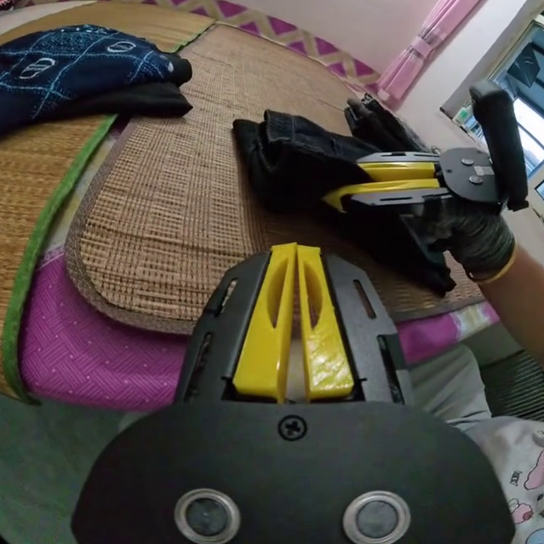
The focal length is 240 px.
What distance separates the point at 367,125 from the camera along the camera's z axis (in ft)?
1.87

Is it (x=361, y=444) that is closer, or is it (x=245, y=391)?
(x=361, y=444)

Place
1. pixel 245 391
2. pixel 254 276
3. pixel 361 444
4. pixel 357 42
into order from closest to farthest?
pixel 361 444
pixel 245 391
pixel 254 276
pixel 357 42

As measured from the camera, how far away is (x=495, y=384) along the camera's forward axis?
2.689 ft

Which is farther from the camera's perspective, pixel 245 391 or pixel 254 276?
pixel 254 276

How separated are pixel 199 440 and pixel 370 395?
46 mm

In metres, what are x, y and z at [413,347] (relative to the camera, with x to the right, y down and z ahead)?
(0.192, 0.110, 0.289)

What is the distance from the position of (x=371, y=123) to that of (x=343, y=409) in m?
0.72

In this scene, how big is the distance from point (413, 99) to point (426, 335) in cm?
201.1

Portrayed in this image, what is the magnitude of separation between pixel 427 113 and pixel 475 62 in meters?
0.57

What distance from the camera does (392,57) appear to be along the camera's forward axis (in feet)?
4.50

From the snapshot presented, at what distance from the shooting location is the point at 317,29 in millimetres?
1223

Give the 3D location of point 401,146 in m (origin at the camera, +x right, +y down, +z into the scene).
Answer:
(0.364, -0.352, 0.556)

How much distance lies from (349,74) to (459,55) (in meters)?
0.96

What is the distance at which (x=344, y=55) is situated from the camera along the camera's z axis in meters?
1.41

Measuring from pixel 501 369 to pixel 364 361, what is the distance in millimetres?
1435

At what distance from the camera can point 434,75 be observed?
1144mm

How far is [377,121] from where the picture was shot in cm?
54.9

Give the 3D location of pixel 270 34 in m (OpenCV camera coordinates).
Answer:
(-0.076, -1.763, 1.245)

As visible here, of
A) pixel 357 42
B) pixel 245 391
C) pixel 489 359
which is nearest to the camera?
pixel 245 391

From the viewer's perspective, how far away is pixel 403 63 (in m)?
1.22

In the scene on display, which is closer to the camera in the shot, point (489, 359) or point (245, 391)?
point (245, 391)

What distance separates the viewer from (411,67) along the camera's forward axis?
1.22 m
